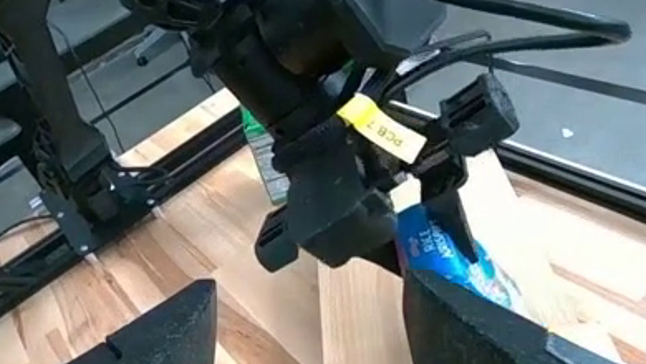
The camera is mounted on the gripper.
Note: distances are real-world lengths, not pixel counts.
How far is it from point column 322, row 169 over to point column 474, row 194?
Straight line: 298 mm.
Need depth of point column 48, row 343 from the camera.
Approximately 592 mm.
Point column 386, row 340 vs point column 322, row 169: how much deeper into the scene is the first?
150 mm.
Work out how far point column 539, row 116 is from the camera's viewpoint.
Around 2145 mm.
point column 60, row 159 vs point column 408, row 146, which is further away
It would be point column 60, row 159.
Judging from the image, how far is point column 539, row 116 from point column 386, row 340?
About 1895 mm.
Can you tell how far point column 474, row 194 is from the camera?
Looks like 557 mm.
